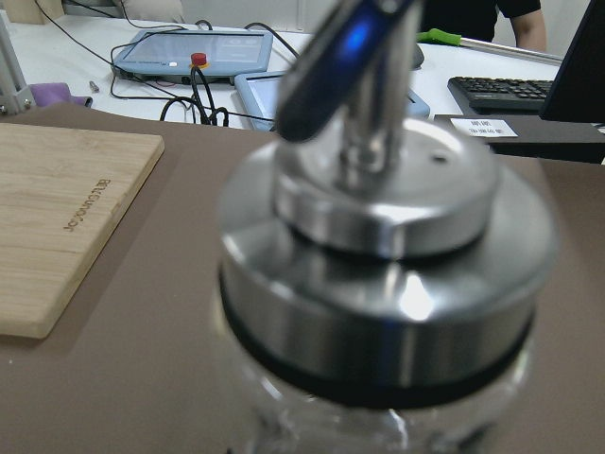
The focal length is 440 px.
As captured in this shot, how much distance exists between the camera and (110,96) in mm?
781

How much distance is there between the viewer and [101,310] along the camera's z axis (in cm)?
30.2

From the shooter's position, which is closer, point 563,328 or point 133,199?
point 563,328

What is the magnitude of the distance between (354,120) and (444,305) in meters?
0.086

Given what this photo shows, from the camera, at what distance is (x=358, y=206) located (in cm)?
17.9

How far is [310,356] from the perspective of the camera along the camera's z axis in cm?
18.0

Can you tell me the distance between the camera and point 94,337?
28.6 centimetres

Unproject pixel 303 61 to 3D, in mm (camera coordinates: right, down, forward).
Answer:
(0, -49, 131)

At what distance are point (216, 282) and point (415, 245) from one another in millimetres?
185

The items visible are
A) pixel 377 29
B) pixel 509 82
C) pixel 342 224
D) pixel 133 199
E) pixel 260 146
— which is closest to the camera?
pixel 377 29

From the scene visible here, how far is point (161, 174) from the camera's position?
1.401ft

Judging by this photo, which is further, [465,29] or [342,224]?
[465,29]

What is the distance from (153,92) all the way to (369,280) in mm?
737

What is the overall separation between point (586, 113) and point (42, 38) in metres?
1.095

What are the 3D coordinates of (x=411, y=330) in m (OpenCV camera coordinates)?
(0.043, 0.042, 0.173)

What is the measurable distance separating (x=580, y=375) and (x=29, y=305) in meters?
0.359

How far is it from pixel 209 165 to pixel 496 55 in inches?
34.23

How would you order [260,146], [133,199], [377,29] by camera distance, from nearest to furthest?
[377,29] → [133,199] → [260,146]

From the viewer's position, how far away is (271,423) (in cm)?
20.3

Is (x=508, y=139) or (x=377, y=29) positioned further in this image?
(x=508, y=139)

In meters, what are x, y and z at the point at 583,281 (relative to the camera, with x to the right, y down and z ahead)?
(0.221, 0.044, 0.344)

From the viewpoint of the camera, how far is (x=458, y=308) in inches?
7.23

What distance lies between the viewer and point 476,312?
190mm
